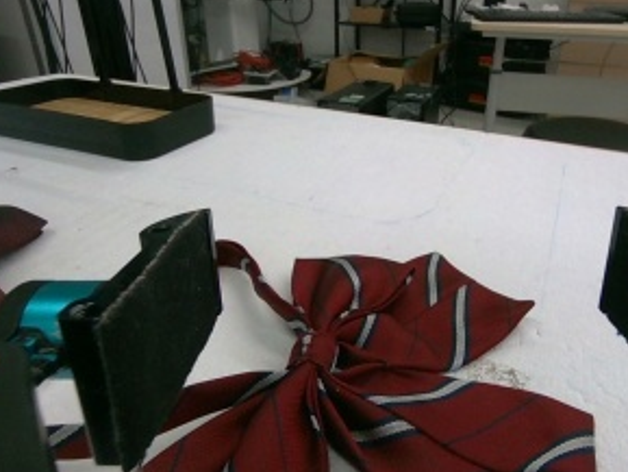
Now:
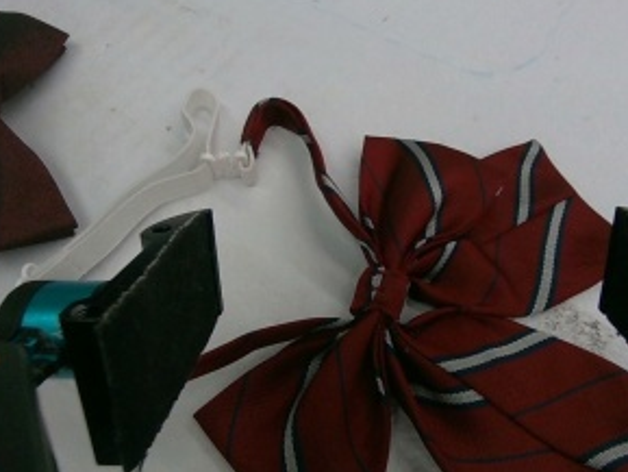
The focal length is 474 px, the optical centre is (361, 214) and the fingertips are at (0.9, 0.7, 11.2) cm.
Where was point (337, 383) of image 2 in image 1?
[274, 424]
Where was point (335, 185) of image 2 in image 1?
[270, 287]
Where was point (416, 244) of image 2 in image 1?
[341, 314]
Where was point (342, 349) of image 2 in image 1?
[277, 395]
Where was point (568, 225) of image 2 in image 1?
[471, 301]
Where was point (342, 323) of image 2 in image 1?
[277, 376]
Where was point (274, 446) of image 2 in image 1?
out of view
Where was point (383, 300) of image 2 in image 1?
[314, 354]
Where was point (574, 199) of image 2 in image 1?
[473, 283]
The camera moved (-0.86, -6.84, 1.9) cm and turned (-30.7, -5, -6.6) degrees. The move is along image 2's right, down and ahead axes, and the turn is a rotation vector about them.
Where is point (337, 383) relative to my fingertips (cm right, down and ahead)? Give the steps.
Same point in image 1: (274, 424)
Lens distortion: small
Corrected for the turn = (274, 424) rotated by (30.7, 5, 6.6) degrees = (315, 149)
Shift in y = 149 − 383 = -234 px
Pixels from centre = 149 − 214 = -65 px
Depth = (focal length × move down − pixels from centre × move ahead) / shift = (474 × (-6.84) − (-65) × 1.9) / (-234) = (-3242.16 − (-123.5)) / (-234) = -3118.66 / (-234) = 13.3 cm
Right of the camera = (x − centre x) × depth / focal length = (337 − 361) × 13.3 / 474 = -0.7 cm
Down from the camera = (y − centre y) × depth / focal length = (383 − 214) × 13.3 / 474 = 4.7 cm
From the fingertips = (right, down, depth) − fingertips = (-0.7, 4.7, 13.3) − (0.9, 0.7, 11.2) = (-1.6, 4.0, 2.1) cm
Would closing now pinch that exact spot? no
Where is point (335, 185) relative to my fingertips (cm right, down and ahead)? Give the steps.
Same point in image 1: (270, 287)
Lens distortion: small
Corrected for the turn = (270, 287) rotated by (30.7, 5, 6.6) degrees = (316, 15)
Shift in y = 15 − 185 = -170 px
Pixels from centre = 15 − 214 = -199 px
Depth = (focal length × move down − pixels from centre × move ahead) / shift = (474 × (-6.84) − (-199) × 1.9) / (-170) = (-3242.16 − (-378.1)) / (-170) = -2864.06 / (-170) = 16.8 cm
Right of the camera = (x − centre x) × depth / focal length = (335 − 361) × 16.8 / 474 = -0.9 cm
Down from the camera = (y − centre y) × depth / focal length = (185 − 214) × 16.8 / 474 = -1.0 cm
From the fingertips = (right, down, depth) − fingertips = (-0.9, -1.0, 16.8) − (0.9, 0.7, 11.2) = (-1.8, -1.7, 5.6) cm
Would closing now pinch that exact spot? no
